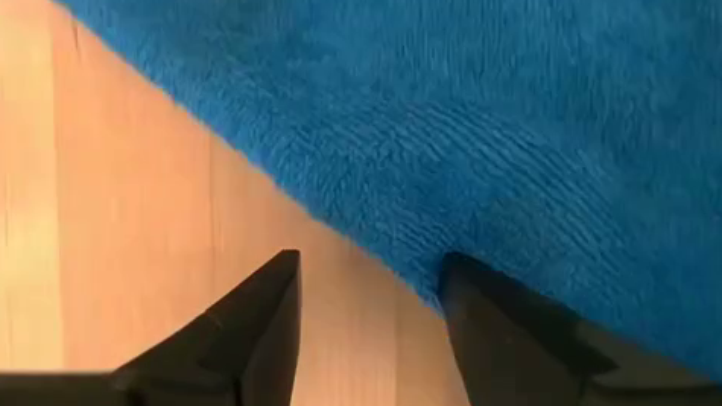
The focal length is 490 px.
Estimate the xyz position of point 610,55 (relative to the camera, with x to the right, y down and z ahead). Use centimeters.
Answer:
(5.1, -3.0, 10.5)

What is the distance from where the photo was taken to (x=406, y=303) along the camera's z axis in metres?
0.12

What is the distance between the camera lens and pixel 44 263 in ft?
0.43

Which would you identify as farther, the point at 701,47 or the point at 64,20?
the point at 64,20

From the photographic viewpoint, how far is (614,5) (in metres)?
0.10

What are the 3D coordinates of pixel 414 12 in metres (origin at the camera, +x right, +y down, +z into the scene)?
(0.011, -0.042, 0.110)

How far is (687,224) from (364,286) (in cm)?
6.8

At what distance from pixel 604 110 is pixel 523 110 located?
0.02 m

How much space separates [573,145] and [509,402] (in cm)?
5.5

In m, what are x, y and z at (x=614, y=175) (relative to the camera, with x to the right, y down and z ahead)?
(0.052, -0.006, 0.106)

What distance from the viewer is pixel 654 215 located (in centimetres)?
10.5

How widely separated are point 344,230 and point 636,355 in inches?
2.43

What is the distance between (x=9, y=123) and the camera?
0.424 ft

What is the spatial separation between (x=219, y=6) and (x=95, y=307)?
3.41 inches

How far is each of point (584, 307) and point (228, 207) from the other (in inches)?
3.30

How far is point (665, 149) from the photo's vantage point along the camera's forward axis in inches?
4.12

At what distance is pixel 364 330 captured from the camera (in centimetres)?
11.8

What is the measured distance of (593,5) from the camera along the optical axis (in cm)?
10.5

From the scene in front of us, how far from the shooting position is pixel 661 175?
0.344 ft
